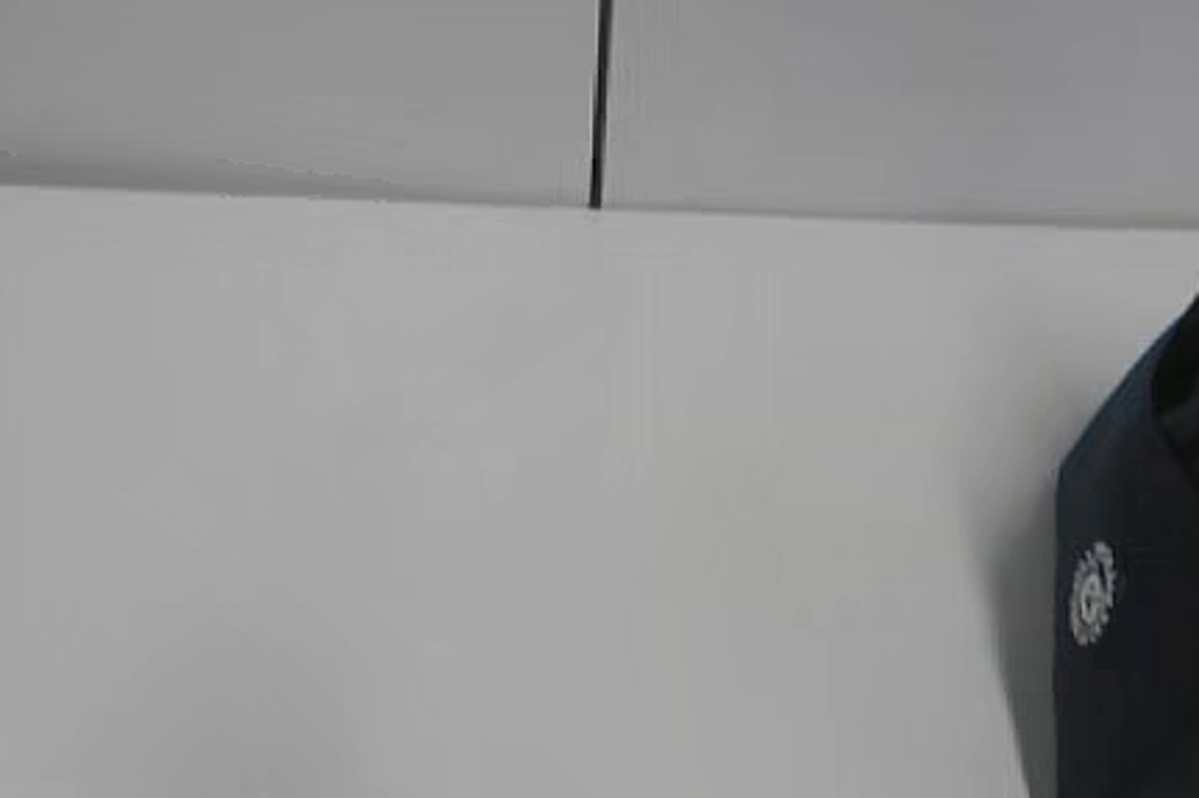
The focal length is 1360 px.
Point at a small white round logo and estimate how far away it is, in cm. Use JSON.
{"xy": [1097, 579], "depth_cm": 43.6}
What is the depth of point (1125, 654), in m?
0.409
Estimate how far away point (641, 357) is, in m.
0.574
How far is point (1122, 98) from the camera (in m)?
0.654
